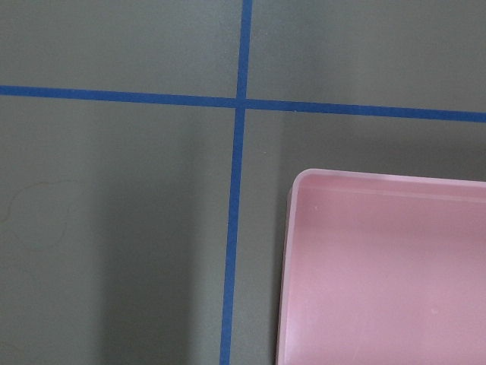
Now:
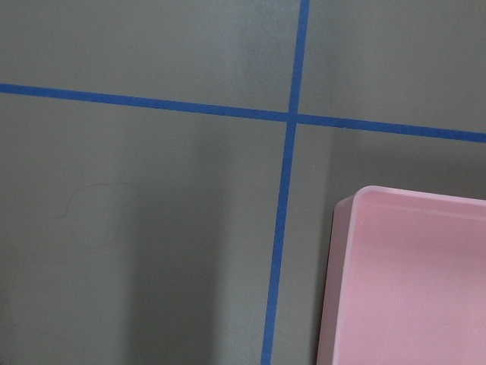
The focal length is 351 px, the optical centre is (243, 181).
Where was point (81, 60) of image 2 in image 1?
[17, 52]
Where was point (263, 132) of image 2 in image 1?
[211, 120]
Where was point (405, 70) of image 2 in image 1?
[356, 48]
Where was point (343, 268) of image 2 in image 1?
[285, 256]
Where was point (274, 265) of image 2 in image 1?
[229, 257]
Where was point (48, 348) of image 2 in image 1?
out of view
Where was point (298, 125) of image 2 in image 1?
[247, 110]
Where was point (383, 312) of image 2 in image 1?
[341, 298]
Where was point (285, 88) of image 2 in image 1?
[232, 73]
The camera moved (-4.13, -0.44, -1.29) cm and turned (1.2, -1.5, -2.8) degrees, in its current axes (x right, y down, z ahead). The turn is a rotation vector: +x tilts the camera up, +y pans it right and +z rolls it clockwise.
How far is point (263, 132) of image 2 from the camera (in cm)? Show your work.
In image 1: (211, 120)
Lens distortion: small
Corrected for the turn = (211, 120) rotated by (-1.2, 1.5, 2.8) degrees = (223, 126)
Disparity in x = 223 − 263 = -40 px
Pixels from centre = 223 − 243 = -20 px
Depth = (focal length × move right − pixels from centre × move ahead) / disparity = (351 × (-4.13) − (-20) × (-1.29)) / (-40) = (-1449.63 − 25.8) / (-40) = -1475.43 / (-40) = 36.9 cm
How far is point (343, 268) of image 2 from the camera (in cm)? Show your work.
In image 1: (285, 256)
Lens distortion: small
Corrected for the turn = (285, 256) rotated by (-1.2, 1.5, 2.8) degrees = (291, 266)
Disparity in x = 291 − 343 = -52 px
Pixels from centre = 291 − 243 = 48 px
Depth = (focal length × move right − pixels from centre × move ahead) / disparity = (351 × (-4.13) − 48 × (-1.29)) / (-52) = (-1449.63 − (-61.92)) / (-52) = -1387.71 / (-52) = 26.7 cm
